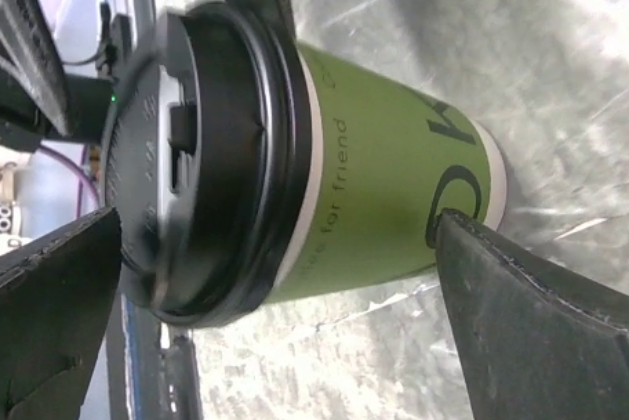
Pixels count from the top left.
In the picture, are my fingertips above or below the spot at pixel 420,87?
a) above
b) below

b)

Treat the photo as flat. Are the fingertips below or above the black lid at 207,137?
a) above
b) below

b)

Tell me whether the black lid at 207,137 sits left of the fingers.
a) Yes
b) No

a)

